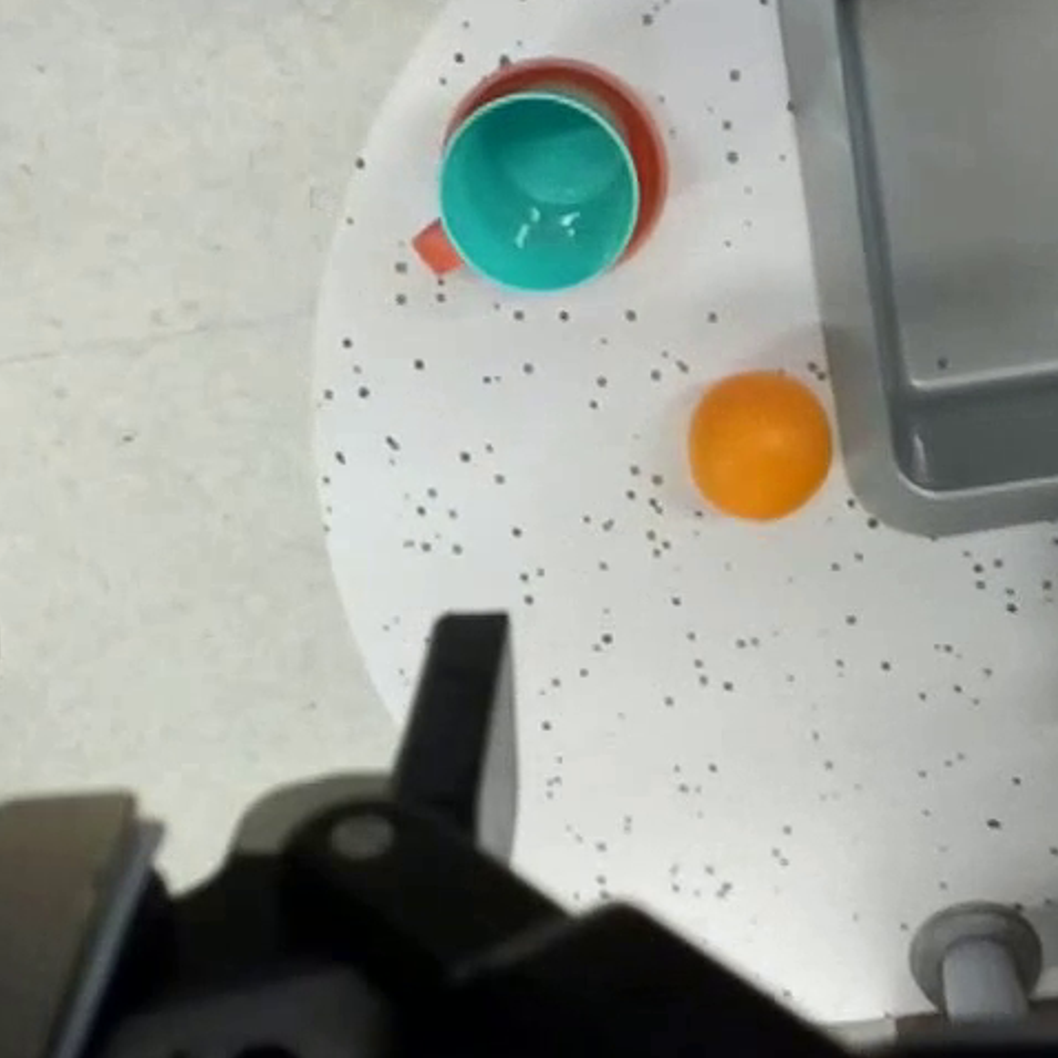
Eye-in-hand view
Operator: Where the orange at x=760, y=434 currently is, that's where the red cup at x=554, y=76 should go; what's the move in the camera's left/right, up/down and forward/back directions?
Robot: 53 mm to the right, 88 mm down, 36 mm forward
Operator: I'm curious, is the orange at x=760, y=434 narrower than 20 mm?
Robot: No
